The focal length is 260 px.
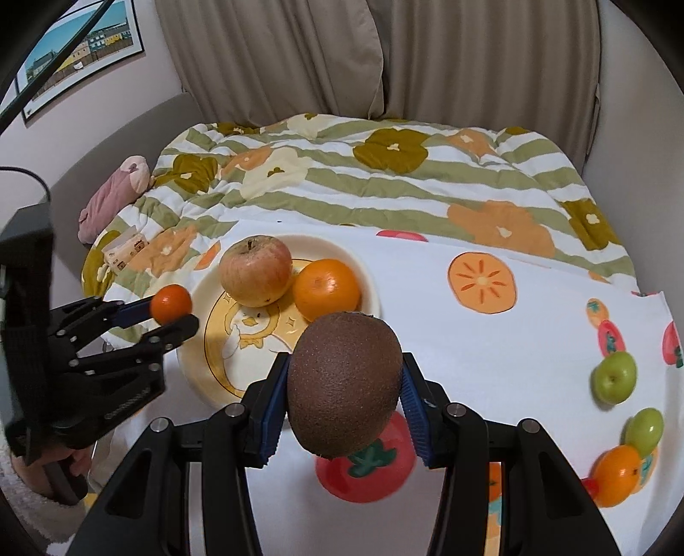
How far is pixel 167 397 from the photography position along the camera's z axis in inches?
8.52

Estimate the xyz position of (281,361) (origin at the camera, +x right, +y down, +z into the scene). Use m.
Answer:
(-0.027, 0.030, 0.109)

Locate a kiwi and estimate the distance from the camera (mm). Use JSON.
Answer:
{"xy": [344, 389], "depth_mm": 90}

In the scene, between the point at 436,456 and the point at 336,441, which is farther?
the point at 336,441

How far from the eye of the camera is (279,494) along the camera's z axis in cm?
16.0

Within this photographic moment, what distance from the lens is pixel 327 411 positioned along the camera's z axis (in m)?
0.088

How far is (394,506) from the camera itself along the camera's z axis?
0.147 meters

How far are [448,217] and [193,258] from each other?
0.663 metres

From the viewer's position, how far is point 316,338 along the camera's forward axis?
104 millimetres

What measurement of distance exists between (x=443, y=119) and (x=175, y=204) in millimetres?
1186

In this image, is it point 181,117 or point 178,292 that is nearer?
point 178,292

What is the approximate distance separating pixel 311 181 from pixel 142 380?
712mm

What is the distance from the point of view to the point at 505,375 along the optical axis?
194 millimetres

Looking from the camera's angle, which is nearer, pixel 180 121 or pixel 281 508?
pixel 281 508

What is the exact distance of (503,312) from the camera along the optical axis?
0.230 meters

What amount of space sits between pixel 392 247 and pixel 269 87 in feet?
4.246

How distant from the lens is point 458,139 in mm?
787

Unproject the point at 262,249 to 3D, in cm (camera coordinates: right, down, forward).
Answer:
(-7.1, -3.8, 22.4)
